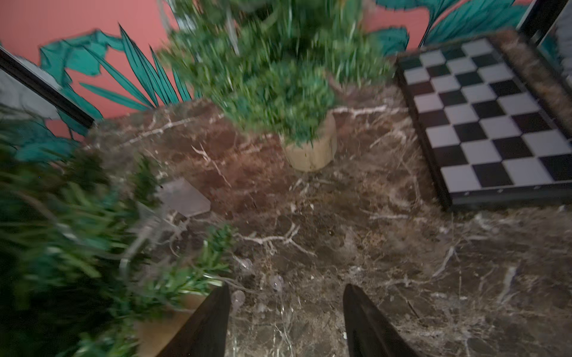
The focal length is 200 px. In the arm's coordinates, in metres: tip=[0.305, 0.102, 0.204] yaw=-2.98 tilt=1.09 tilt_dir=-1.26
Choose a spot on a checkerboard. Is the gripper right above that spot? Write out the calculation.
Checkerboard: at (497, 148)
Going straight down, the gripper lands at: (325, 319)
Offset right in the picture ≈ 0.234 m
Offset up in the picture ≈ 0.168 m
Picture right, in the arm's axes = (cos(yaw), sin(yaw)) = (cos(-2.98), sin(-2.98)) = (-0.987, -0.161)
Picture up, in the arm's axes = (-sin(yaw), cos(yaw)) = (0.161, -0.987)
Move = offset right × picture right + offset up × picture up = 0.234 × (-0.987, -0.161) + 0.168 × (0.161, -0.987) = (-0.204, -0.203) m
New position = tip + move = (0.305, 0.102) + (-0.204, -0.203) = (0.101, -0.101) m
Distance to move = √((-0.204)² + (-0.203)²) = 0.288 m
Lined up (within 0.02 m)? 0.288 ≥ 0.02, so no
